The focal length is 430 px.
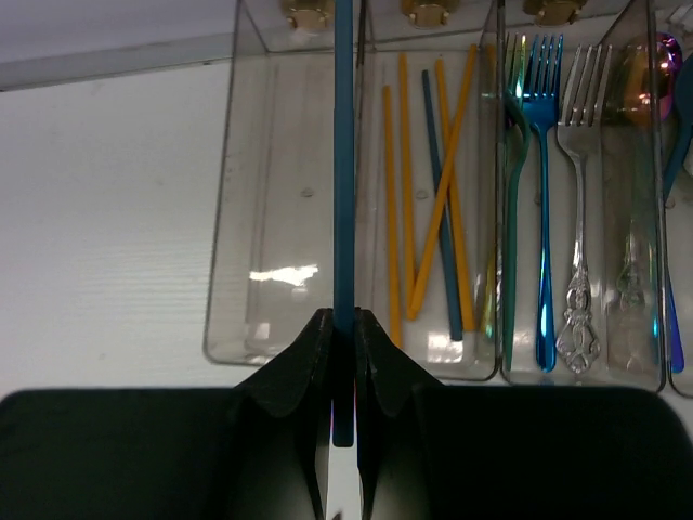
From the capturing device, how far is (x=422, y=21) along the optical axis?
285 millimetres

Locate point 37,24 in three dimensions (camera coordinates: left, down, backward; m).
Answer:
(0.238, -0.182, -0.329)

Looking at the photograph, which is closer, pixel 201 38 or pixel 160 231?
pixel 160 231

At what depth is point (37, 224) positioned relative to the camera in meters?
0.323

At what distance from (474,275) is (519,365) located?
6.2 cm

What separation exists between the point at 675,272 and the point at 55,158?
44.5 centimetres

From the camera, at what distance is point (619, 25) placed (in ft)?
0.897

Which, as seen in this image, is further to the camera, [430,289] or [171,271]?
[171,271]

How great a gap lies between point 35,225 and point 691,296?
0.457m

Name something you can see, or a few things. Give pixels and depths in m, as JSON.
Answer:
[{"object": "teal utensil", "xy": [344, 163], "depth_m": 0.125}]

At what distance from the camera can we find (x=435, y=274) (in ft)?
0.923

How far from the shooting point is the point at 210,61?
33.0 centimetres

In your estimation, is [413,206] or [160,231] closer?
[413,206]

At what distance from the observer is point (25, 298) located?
1.033ft

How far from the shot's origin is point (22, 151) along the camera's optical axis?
0.334 meters

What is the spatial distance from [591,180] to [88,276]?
0.358m

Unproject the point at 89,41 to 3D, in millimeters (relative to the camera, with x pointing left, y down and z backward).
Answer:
(206, -176, -342)

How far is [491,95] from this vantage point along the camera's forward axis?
28.8cm
